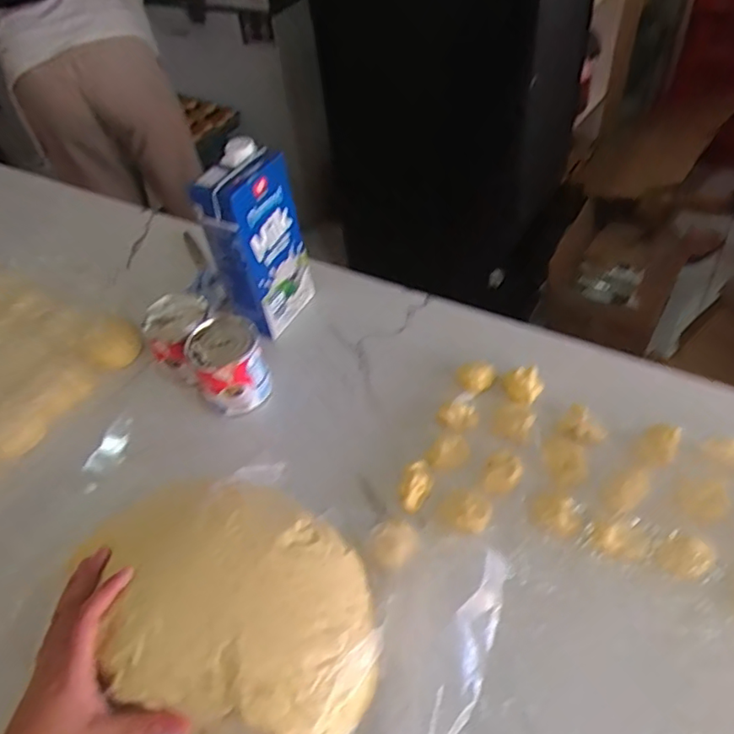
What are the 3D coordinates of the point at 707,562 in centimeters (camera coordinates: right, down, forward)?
(26.6, 15.2, 45.4)

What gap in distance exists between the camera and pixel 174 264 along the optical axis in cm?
84.2

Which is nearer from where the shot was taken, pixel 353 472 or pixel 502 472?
pixel 502 472

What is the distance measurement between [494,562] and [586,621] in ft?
0.256

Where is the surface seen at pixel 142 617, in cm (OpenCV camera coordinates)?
(-16.4, 18.4, 42.5)

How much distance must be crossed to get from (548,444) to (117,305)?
58.9 centimetres

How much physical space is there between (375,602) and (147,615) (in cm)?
16.9

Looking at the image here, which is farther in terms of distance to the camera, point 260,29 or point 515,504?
point 260,29

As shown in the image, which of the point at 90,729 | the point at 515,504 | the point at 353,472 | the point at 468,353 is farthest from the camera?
the point at 468,353

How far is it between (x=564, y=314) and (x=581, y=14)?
2.385 feet

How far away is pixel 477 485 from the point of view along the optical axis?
521 mm

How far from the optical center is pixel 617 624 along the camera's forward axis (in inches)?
17.24

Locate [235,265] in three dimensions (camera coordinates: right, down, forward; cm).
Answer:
(-13.9, -10.8, 61.6)

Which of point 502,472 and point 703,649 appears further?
point 502,472

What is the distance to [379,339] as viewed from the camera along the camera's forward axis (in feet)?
2.219

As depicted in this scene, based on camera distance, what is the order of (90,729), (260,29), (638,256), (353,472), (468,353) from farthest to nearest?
1. (638,256)
2. (260,29)
3. (468,353)
4. (353,472)
5. (90,729)

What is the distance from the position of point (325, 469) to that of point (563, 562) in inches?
9.19

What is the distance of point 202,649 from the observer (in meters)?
0.405

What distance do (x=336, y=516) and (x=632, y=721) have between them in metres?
0.263

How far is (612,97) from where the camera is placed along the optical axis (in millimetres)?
1813

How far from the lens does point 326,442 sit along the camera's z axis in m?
0.602

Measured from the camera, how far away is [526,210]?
1.564 m

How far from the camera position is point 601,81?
5.679ft
